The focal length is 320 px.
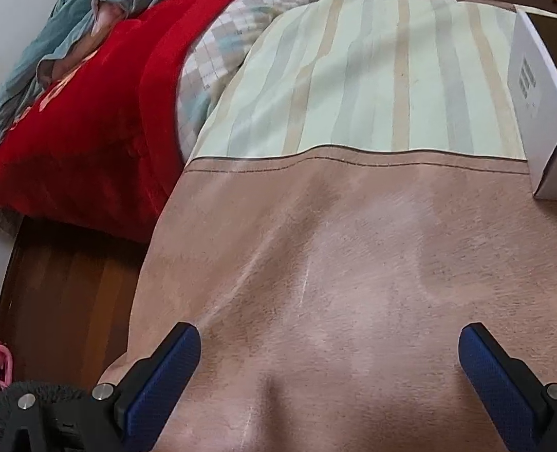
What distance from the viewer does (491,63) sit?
20.2cm

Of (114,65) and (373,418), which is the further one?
(114,65)

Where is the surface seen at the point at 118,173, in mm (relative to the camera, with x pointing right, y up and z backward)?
(-229, 73, -405)

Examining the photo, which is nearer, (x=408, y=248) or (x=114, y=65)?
(x=408, y=248)

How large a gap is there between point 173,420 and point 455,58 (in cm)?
35.2

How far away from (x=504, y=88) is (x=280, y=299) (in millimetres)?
235

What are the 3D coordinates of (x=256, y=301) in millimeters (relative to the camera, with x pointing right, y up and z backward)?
(-14, -44, -181)

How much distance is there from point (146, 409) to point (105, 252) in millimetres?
1034

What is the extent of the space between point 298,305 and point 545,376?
5.73 inches

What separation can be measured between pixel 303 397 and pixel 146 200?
1.181 ft

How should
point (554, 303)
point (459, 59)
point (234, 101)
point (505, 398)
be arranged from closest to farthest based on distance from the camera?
point (505, 398) → point (554, 303) → point (459, 59) → point (234, 101)

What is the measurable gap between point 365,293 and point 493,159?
0.12 m

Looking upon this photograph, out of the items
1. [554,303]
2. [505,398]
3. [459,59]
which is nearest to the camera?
[505,398]

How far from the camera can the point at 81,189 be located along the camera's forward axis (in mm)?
486

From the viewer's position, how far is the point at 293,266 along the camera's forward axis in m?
0.18

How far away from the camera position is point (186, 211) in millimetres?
237

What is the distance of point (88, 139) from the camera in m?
0.37

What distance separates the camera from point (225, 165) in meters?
0.24

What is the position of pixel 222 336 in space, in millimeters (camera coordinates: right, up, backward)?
(-34, -64, -177)

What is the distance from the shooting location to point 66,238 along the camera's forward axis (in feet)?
3.55

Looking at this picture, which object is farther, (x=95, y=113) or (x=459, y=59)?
(x=95, y=113)

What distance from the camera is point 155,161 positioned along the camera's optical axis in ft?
1.11

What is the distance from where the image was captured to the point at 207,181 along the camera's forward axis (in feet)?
0.79
